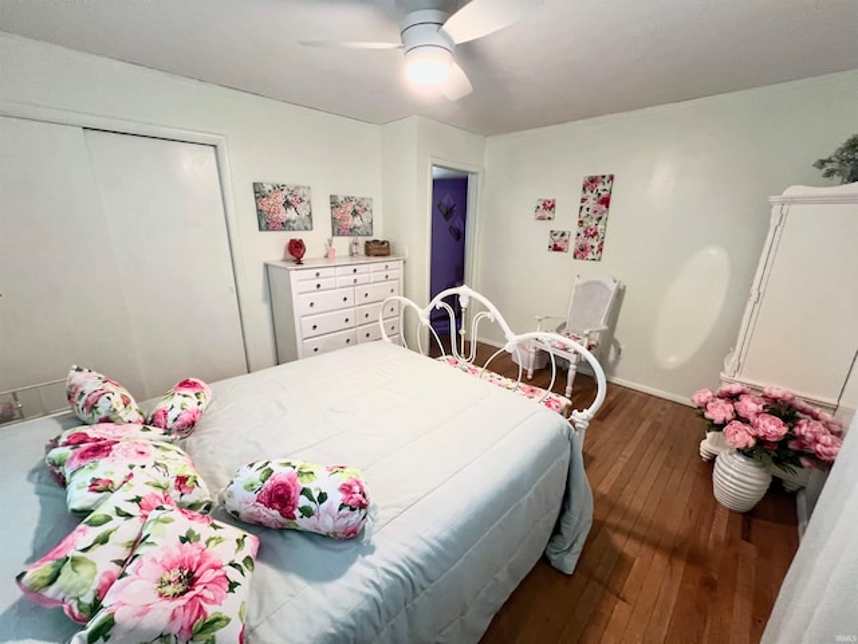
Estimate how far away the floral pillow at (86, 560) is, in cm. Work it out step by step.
Opposite edges: (145, 481), (51, 607)
True size ≈ 30.6 cm
Apparent size = √((145 - 51)² + (607 - 481)²) = 157 px
Focal length ≈ 340 px
Depth = focal length · true size / apparent size = 340 · 30.6 / 157 = 66.3 cm
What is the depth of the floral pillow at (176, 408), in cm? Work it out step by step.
Opposite edges: (199, 379), (167, 432)
True size ≈ 24.0 cm
Apparent size = √((199 - 167)² + (432 - 379)²) = 62 px
Depth = focal length · true size / apparent size = 340 · 24.0 / 62 = 131.6 cm
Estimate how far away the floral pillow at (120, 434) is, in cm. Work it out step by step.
Opposite edges: (50, 442), (175, 436)
True size ≈ 39.8 cm
Apparent size = √((175 - 50)² + (442 - 436)²) = 125 px
Depth = focal length · true size / apparent size = 340 · 39.8 / 125 = 108.3 cm
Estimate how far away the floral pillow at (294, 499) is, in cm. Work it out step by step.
Opposite edges: (222, 490), (368, 513)
True size ≈ 39.1 cm
Apparent size = √((368 - 222)² + (513 - 490)²) = 148 px
Depth = focal length · true size / apparent size = 340 · 39.1 / 148 = 89.8 cm
